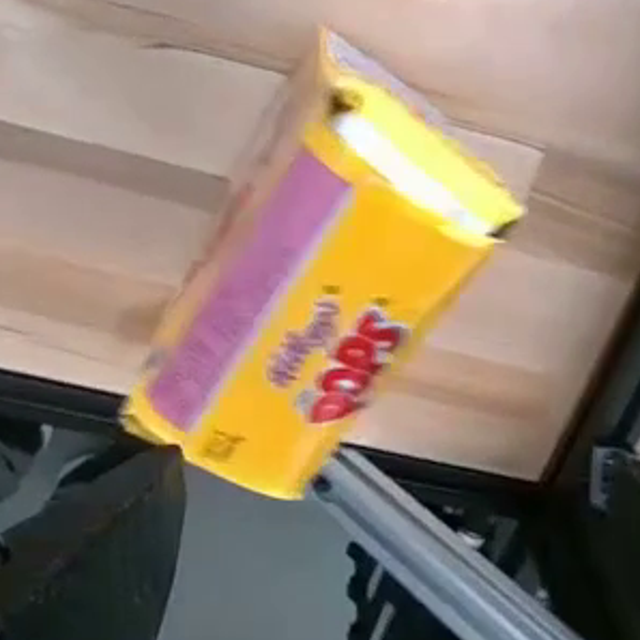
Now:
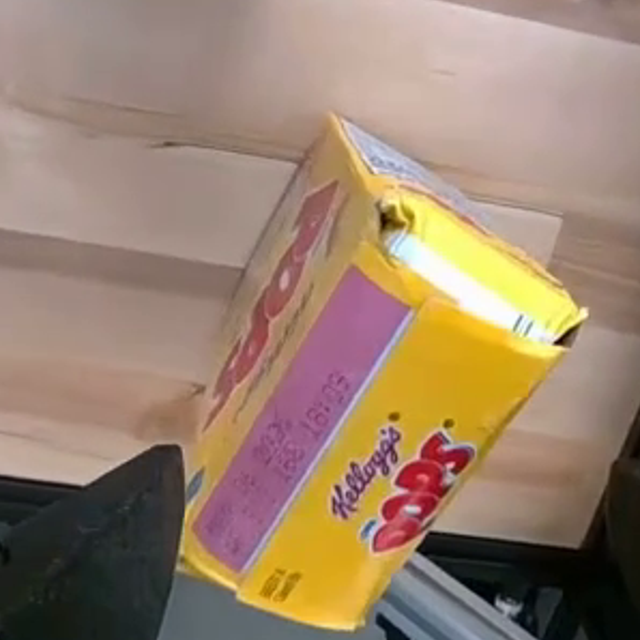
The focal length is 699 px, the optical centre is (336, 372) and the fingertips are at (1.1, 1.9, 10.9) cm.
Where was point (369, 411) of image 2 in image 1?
[308, 283]
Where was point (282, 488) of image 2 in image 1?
[227, 353]
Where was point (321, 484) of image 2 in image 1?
[261, 350]
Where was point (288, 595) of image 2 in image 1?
[230, 458]
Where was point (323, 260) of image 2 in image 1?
[283, 149]
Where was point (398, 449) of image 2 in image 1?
[335, 323]
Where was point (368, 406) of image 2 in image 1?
[307, 278]
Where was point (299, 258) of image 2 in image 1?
[267, 155]
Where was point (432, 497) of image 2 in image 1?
[366, 374]
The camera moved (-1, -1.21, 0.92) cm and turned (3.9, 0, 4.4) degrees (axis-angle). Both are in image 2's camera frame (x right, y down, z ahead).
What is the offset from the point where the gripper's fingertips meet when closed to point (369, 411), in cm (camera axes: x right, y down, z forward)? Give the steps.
In image 1: (308, 283)
Lens distortion: small
Without the rotation = (308, 283) rotated by (-3.9, 0, -4.4) degrees = (303, 333)
Disparity in y = 333 - 411 = -78 px
Pixels from centre = 333 - 372 = -39 px
Depth = (focal length × move down - pixels from centre × move ahead) / disparity = (699 × (-1.21) - (-39) × 0.92) / (-78) = (-845.79 - (-35.88)) / (-78) = -809.91 / (-78) = 10.4 cm
Right of the camera = (x - centre x) × depth / focal length = (369 - 336) × 10.4 / 699 = 0.5 cm
Down from the camera = (y - centre y) × depth / focal length = (411 - 372) × 10.4 / 699 = 0.6 cm
From the fingertips = (right, down, depth) - fingertips = (0.5, 0.6, 10.4) - (1.1, 1.9, 10.9) = (-0.6, -1.3, -0.5) cm
Between the fingers? maybe
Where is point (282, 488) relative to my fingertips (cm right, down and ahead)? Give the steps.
In image 1: (227, 353)
Lens distortion: small
Without the rotation = (227, 353) rotated by (-3.9, 0, -4.4) degrees = (228, 409)
Disparity in y = 409 - 488 = -79 px
Pixels from centre = 409 - 372 = 37 px
Depth = (focal length × move down - pixels from centre × move ahead) / disparity = (699 × (-1.21) - 37 × 0.92) / (-79) = (-845.79 - 34.04) / (-79) = -879.83 / (-79) = 11.1 cm
Right of the camera = (x - centre x) × depth / focal length = (282 - 336) × 11.1 / 699 = -0.9 cm
Down from the camera = (y - centre y) × depth / focal length = (488 - 372) × 11.1 / 699 = 1.8 cm
From the fingertips = (right, down, depth) - fingertips = (-0.9, 1.8, 11.1) - (1.1, 1.9, 10.9) = (-2.0, -0.1, 0.2) cm
Between the fingers? yes
